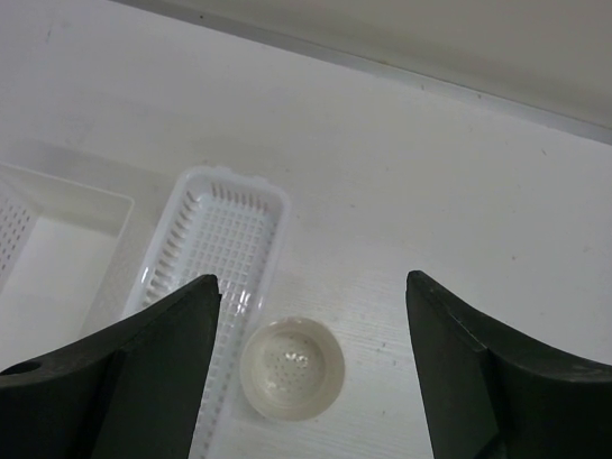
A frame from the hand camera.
The depth of the beige cup at pixel column 293, row 369 is 39.1 centimeters.
Between point column 66, row 269 and point column 202, row 46, the one lying at greater depth is point column 202, row 46.
Point column 420, row 24 has a depth from the camera of 46.1 centimeters.
